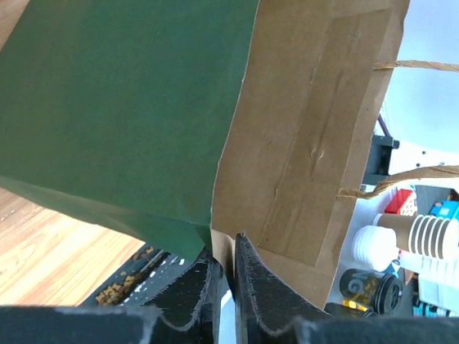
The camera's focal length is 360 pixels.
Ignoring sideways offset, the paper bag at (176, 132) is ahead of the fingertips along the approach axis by 1.0 inches.
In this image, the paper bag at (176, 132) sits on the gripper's left.
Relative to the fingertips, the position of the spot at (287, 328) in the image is lower.
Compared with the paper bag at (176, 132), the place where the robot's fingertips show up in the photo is lower.
